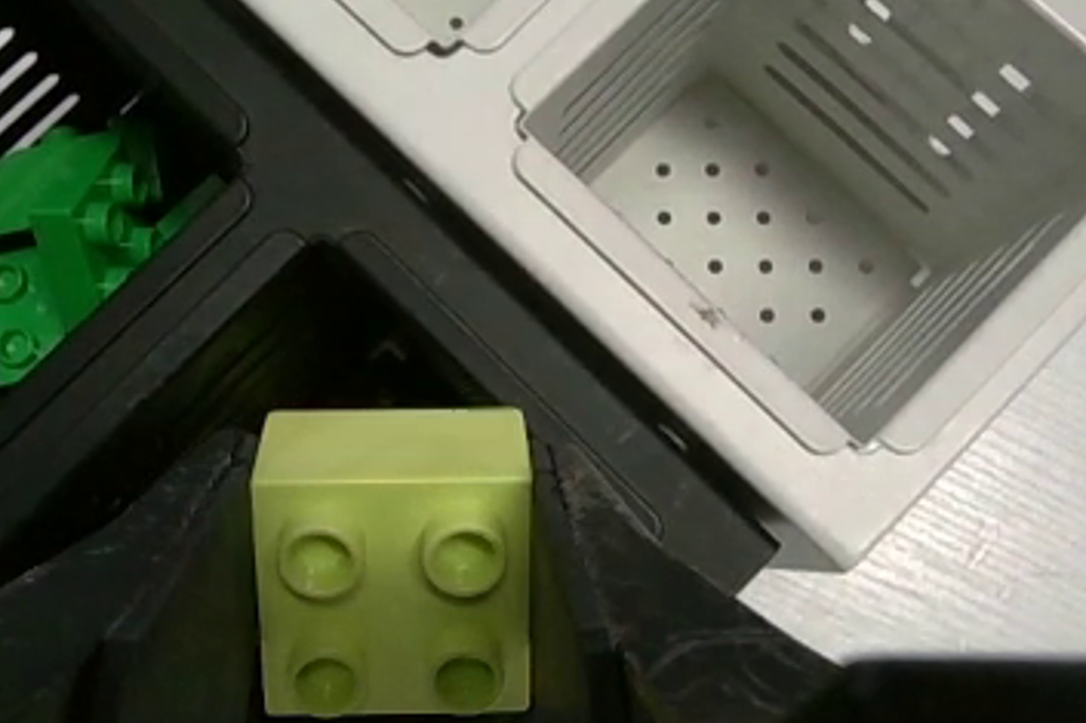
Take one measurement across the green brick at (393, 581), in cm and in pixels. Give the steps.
Actual size ≈ 3.4 cm
Edge pixels: (390, 414), (396, 712)
Size in the image = sqrt((396 - 390)^2 + (712 - 414)^2) = 298 px
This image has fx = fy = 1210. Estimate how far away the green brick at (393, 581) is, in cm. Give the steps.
Distance = focal length * actual size / size in the image = 1210 * 3.4 / 298 = 13.8 cm
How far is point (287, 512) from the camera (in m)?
0.133
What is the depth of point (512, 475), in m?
0.132
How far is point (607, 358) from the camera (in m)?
0.191
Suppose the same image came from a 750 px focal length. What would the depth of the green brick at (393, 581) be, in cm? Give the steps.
Distance = focal length * actual size / size in the image = 750 * 3.4 / 298 = 8.6 cm
